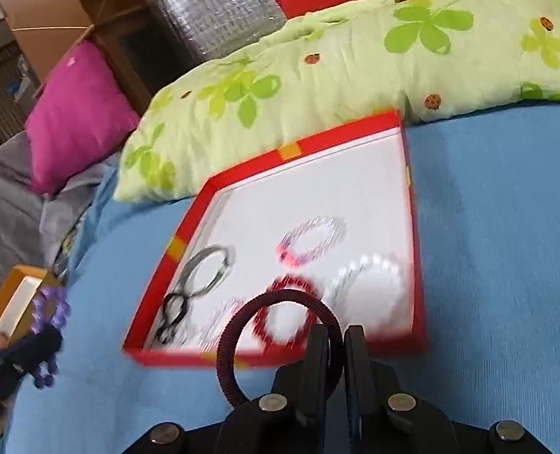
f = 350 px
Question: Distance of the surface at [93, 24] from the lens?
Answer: 79.7 cm

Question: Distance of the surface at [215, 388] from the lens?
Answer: 24.4 cm

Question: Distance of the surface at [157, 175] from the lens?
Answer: 51.0 cm

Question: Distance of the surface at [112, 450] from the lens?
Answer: 24.9 cm

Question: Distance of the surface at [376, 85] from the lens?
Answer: 34.0 cm

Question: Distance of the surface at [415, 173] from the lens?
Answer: 31.0 cm

